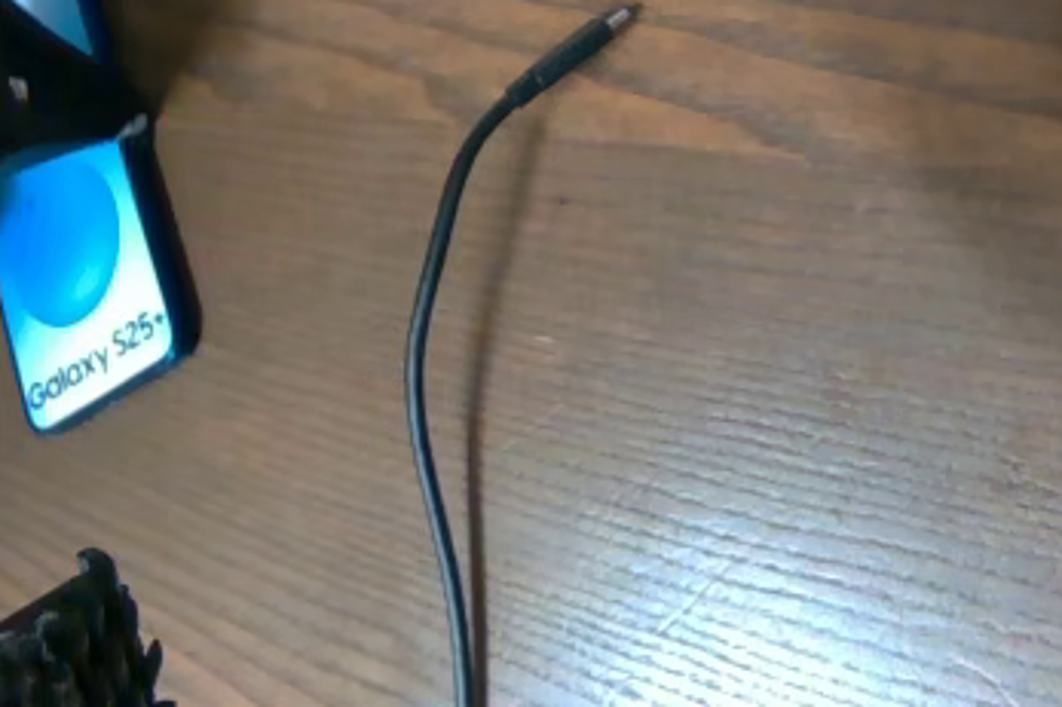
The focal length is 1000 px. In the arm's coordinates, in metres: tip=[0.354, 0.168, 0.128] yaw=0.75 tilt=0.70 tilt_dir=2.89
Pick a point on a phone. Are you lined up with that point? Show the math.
Phone: at (81, 243)
Going straight down, the gripper lands at: (857, 510)
Offset right in the picture ~ -0.235 m
Offset up in the picture ~ 0.072 m
Picture right, in the arm's axes = (cos(yaw), sin(yaw)) = (cos(0.75), sin(0.75)) = (0.732, 0.682)
Picture up, in the arm's axes = (-sin(yaw), cos(yaw)) = (-0.682, 0.732)
Move = offset right * picture right + offset up * picture up = -0.235 * (0.732, 0.682) + 0.072 * (-0.682, 0.732) = (-0.221, -0.108) m
Goal = tip + move = (0.354, 0.168) + (-0.221, -0.108) = (0.133, 0.060) m
Distance to move = sqrt((-0.221)**2 + (-0.108)**2) = 0.246 m
Lined up (within 0.02 m)? 0.246 >= 0.02, so no
